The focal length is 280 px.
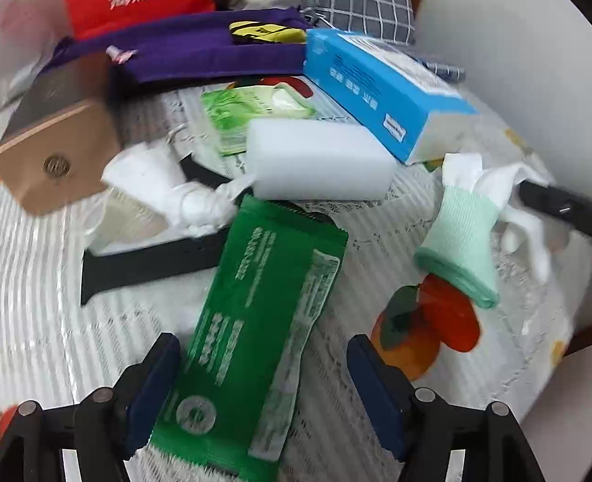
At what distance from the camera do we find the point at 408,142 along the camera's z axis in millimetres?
190

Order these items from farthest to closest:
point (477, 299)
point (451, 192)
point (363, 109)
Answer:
point (363, 109) → point (451, 192) → point (477, 299)

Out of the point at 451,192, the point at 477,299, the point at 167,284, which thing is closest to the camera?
the point at 167,284

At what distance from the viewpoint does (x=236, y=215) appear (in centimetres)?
13.2

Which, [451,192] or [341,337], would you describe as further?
[451,192]

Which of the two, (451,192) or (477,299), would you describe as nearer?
(477,299)

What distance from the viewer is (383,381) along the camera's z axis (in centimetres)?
7.9

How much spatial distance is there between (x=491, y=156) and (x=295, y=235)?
11.09 inches

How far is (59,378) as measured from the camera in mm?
88

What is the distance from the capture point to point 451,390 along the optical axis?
0.392ft

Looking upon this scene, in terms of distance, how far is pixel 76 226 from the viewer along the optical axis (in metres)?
0.134

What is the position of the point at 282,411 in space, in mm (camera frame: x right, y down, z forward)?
(-4, 71, 104)

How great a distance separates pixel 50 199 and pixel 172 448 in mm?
162

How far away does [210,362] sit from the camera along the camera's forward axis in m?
0.105

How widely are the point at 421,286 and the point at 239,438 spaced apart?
12.3cm

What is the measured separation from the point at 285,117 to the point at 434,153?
0.127 metres

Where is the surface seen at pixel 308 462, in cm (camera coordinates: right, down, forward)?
(0.8, 9.3, 9.3)

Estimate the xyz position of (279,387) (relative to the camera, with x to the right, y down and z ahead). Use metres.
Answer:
(-0.006, 0.061, 0.108)

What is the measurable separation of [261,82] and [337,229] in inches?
7.53

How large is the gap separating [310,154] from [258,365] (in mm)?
104

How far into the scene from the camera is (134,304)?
117mm

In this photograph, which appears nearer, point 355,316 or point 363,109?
point 355,316

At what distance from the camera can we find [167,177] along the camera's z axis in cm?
14.1
